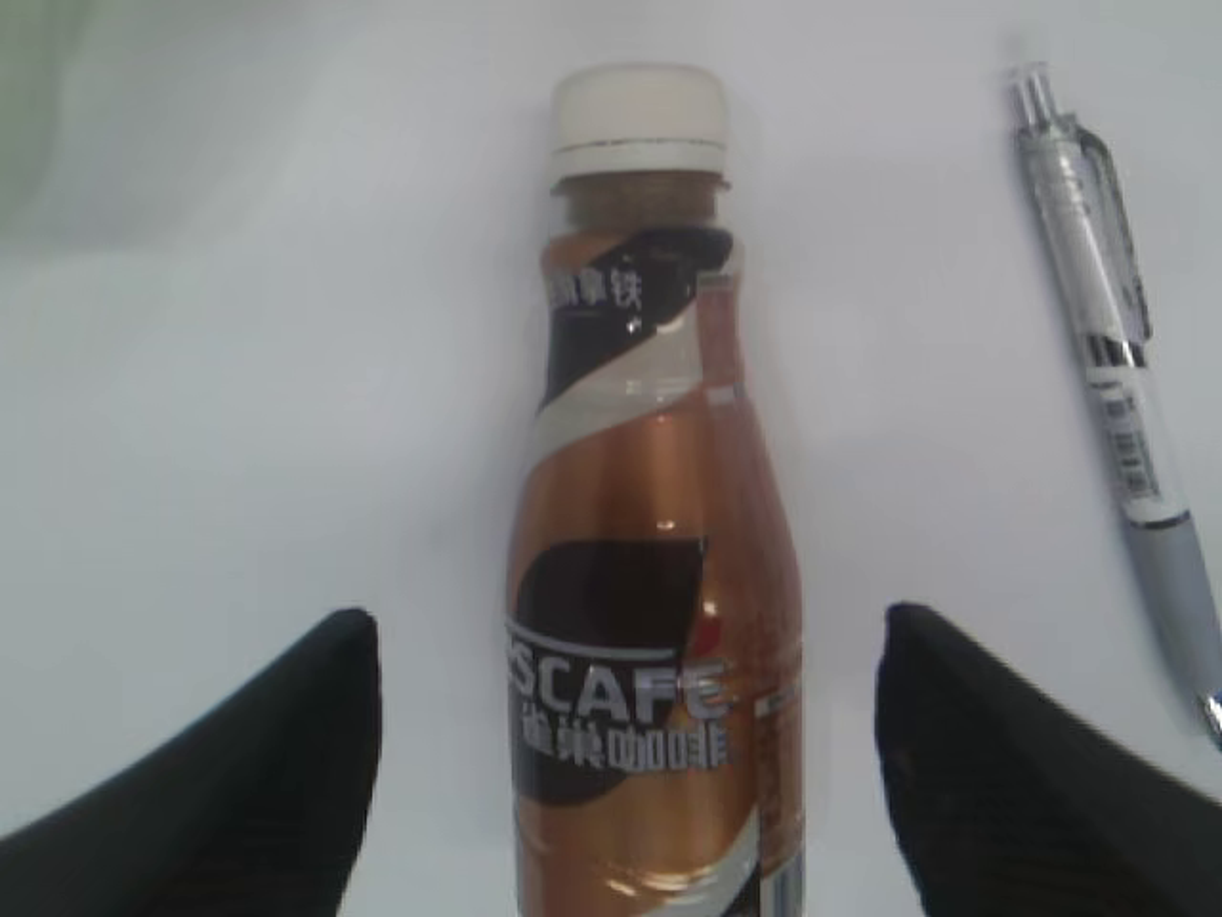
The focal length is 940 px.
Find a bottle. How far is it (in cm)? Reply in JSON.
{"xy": [655, 619], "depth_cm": 15.9}
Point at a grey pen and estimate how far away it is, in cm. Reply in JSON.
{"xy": [1066, 161], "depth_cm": 18.7}
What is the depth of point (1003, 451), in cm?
20.4
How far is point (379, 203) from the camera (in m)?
0.205
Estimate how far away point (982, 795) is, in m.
0.091
